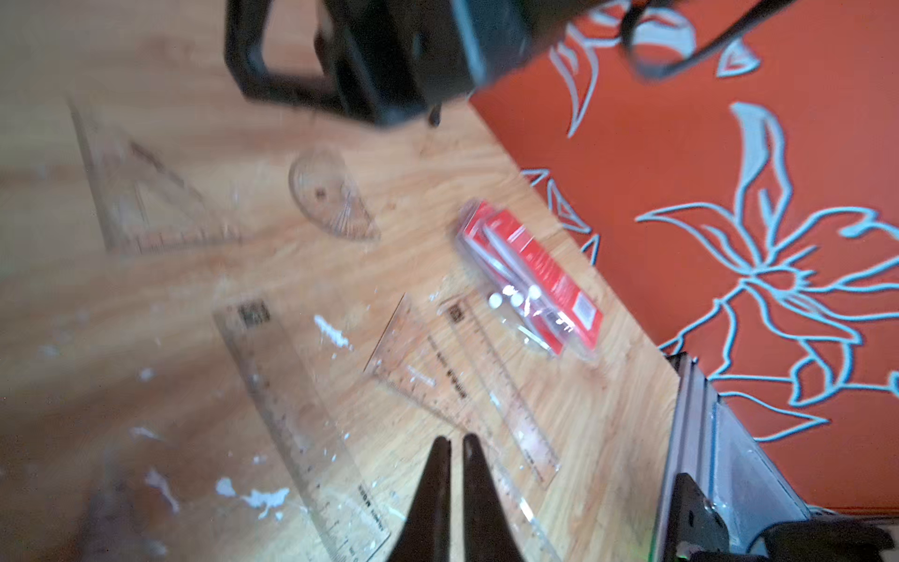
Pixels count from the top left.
Q: In image terms, is the ruler near (307, 438) left of the end effector?
A: yes
Q: The ruler near (307, 438): how far in front of the fingers, along the direction the hand points? In cm, please.
A: 5.8 cm
